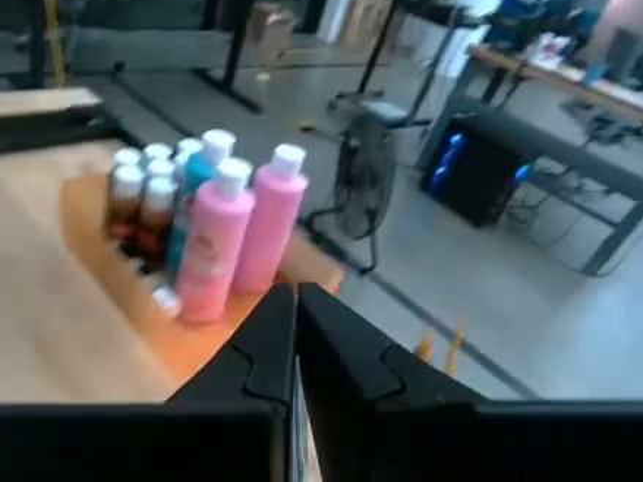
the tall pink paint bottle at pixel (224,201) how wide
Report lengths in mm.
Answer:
About 45 mm, judging by the image.
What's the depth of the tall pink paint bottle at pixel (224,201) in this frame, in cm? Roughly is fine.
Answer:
Depth: 39 cm.
